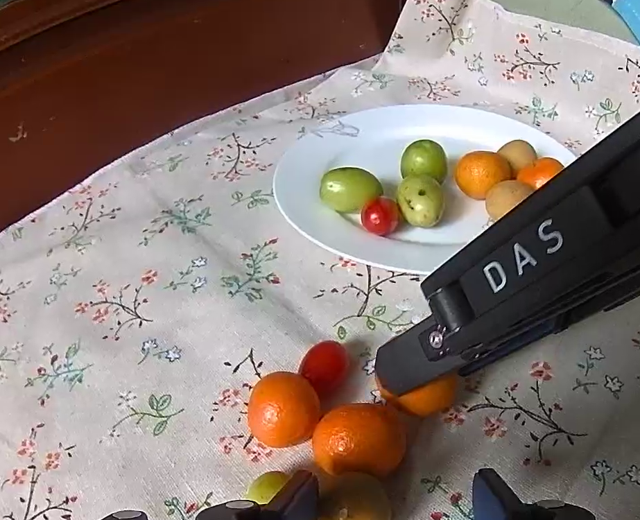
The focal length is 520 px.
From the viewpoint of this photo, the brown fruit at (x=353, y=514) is 0.151 metres away.
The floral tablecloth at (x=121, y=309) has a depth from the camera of 0.277 metres.
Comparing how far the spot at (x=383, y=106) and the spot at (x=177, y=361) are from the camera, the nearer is the spot at (x=177, y=361).
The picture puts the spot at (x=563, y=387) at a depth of 0.201 metres.
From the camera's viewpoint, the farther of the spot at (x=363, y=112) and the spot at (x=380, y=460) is the spot at (x=363, y=112).
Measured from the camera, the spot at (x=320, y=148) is 0.365 metres away.
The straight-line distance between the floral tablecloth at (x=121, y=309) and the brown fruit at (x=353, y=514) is 0.184 metres.
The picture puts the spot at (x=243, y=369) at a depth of 0.233 metres.
